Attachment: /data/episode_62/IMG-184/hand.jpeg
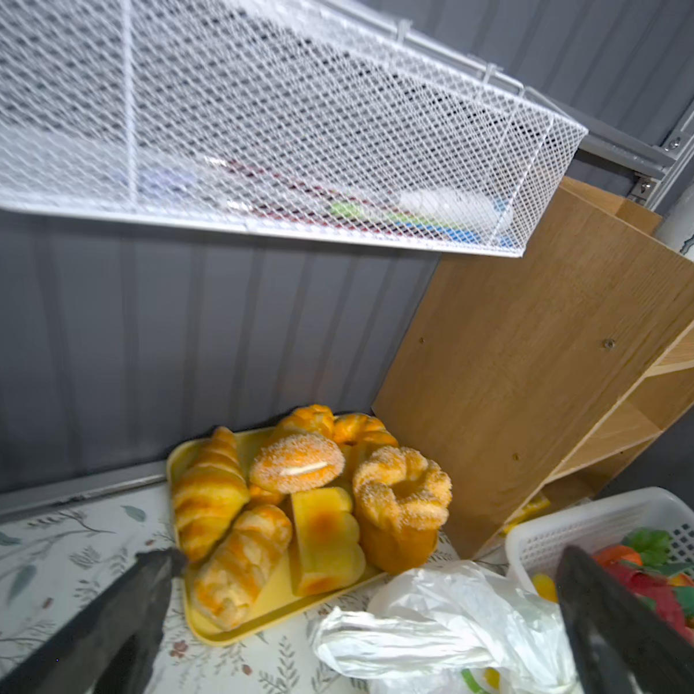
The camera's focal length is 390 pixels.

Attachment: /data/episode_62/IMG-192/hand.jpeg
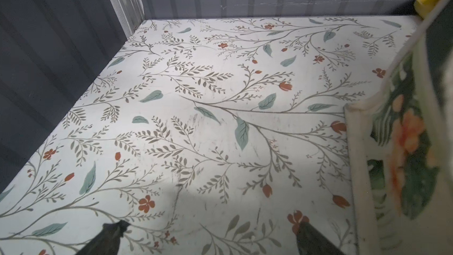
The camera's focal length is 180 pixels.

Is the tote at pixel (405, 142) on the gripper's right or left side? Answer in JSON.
{"estimate": "right"}
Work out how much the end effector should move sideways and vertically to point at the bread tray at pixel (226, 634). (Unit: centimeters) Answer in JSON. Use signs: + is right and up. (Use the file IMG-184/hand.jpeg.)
{"right_cm": -12.5, "up_cm": -30.3}
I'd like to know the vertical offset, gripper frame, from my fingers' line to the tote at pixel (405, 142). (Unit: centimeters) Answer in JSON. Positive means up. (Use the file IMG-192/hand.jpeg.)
{"up_cm": 2.8}
